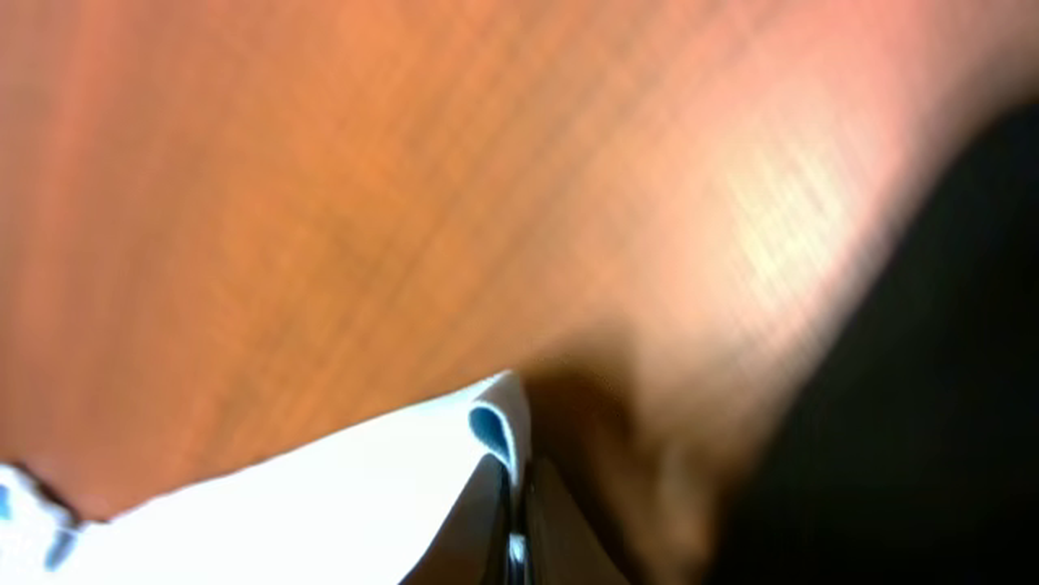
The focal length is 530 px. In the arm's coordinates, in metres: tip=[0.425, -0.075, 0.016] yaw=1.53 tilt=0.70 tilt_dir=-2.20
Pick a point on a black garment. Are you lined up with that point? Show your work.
Black garment: pixel (893, 493)
Spot straight below the gripper: (581, 443)
Error right in the image ~ 0.056 m
Error up in the image ~ 0.003 m
Image right, in the arm's axes = (cos(yaw), sin(yaw)) = (cos(1.53), sin(1.53)) = (0.041, 0.999)
Image up, in the arm's axes = (-sin(yaw), cos(yaw)) = (-0.999, 0.041)
Move = error right * image right + error up * image up = 0.056 * (0.041, 0.999) + 0.003 * (-0.999, 0.041) = (-0.001, 0.056) m
New position = tip + move = (0.425, -0.075) + (-0.001, 0.056) = (0.424, -0.019) m
Length of the move = sqrt((-0.001)**2 + 0.056**2) = 0.056 m
Lined up (within 0.02 m)? 0.056 >= 0.02, so no
